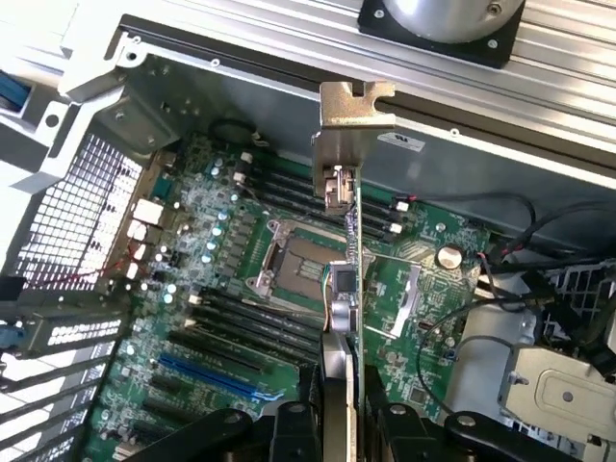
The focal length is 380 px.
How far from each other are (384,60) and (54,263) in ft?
1.165

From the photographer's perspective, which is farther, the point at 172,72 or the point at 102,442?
the point at 102,442

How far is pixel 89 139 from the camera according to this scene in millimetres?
255

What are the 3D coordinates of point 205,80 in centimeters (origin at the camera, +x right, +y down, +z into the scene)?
(-6.3, -9.6, 23.4)

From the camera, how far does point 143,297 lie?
0.348 meters

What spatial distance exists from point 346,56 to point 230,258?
0.798 ft

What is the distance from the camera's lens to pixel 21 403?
0.245m

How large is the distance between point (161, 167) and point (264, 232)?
0.114 meters

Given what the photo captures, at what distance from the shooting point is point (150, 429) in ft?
1.058

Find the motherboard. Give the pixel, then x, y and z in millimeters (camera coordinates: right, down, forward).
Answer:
(232, 290), at (-68, 50, 344)

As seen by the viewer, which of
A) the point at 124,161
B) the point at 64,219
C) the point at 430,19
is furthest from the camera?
the point at 430,19

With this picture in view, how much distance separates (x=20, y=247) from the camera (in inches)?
8.90

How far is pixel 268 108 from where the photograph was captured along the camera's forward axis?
0.250m

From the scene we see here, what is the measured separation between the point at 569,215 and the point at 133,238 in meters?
0.342

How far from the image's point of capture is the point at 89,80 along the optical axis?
0.219m

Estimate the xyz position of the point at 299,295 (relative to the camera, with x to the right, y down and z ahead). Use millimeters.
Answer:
(-7, 54, 338)

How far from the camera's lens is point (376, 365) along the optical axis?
1.076 ft

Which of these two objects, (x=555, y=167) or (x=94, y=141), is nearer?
(x=555, y=167)

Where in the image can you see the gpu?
(348,290)
